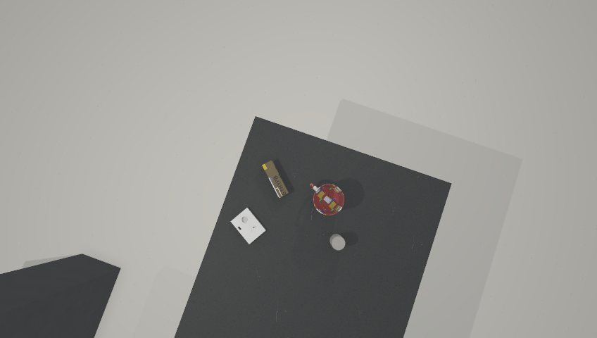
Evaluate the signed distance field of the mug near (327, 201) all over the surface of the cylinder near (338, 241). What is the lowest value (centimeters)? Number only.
7.1
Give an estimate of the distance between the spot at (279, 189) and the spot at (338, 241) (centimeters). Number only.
25.3
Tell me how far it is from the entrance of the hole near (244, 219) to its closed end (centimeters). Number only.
0.8
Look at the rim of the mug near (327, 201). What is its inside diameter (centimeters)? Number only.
9.0
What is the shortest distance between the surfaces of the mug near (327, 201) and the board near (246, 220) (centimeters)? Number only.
18.1
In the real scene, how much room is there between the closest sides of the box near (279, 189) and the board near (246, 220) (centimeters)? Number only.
10.3
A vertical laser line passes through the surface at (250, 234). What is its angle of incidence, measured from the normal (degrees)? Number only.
0
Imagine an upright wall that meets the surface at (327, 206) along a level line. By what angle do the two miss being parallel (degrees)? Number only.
90
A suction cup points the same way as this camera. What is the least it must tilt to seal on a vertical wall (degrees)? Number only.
85
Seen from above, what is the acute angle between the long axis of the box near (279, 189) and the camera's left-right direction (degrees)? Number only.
62
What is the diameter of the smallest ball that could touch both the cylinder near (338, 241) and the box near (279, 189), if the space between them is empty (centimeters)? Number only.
20.0
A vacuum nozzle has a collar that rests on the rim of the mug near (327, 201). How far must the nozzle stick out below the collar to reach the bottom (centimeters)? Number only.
10.6
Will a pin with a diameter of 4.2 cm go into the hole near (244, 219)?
no
